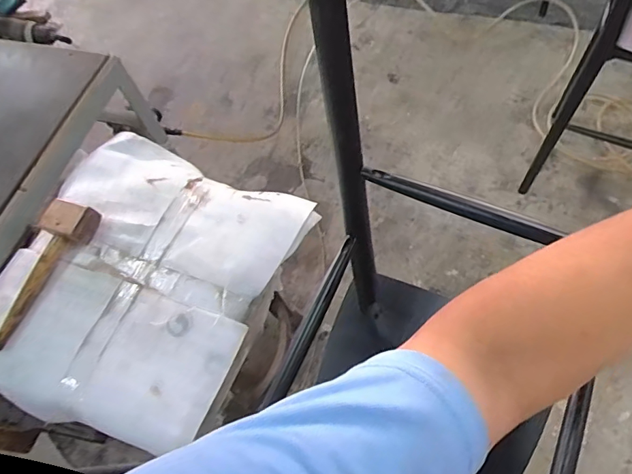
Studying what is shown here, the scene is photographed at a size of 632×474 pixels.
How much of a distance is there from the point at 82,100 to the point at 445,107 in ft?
4.36

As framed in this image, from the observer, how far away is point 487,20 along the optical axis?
7.023ft

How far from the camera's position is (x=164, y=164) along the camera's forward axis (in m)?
0.97

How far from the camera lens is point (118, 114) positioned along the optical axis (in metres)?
1.19

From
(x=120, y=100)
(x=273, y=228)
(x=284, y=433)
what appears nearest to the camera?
(x=284, y=433)

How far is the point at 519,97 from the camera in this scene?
73.11 inches

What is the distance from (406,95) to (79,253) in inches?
57.62

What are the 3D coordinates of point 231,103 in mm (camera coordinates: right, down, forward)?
(-328, -521, 1944)

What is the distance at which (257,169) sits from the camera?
181.4 centimetres

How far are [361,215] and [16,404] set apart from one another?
24.63 inches

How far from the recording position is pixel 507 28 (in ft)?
6.76

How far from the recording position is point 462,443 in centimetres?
24.3

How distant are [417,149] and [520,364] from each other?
1651 millimetres

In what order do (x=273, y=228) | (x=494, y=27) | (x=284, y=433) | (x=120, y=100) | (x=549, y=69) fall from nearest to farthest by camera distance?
(x=284, y=433), (x=273, y=228), (x=120, y=100), (x=549, y=69), (x=494, y=27)

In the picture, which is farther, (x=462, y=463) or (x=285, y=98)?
(x=285, y=98)

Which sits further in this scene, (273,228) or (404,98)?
(404,98)

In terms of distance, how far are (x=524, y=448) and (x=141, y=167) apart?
2.757 feet

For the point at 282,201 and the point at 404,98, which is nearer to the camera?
the point at 282,201

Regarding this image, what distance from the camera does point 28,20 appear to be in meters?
1.16

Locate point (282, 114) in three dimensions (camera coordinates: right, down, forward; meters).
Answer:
(-0.125, -0.475, 1.913)

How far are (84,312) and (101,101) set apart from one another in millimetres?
537

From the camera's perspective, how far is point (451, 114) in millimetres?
1894

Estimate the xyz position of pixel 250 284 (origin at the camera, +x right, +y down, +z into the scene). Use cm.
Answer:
(-11.2, 8.2, 85.8)
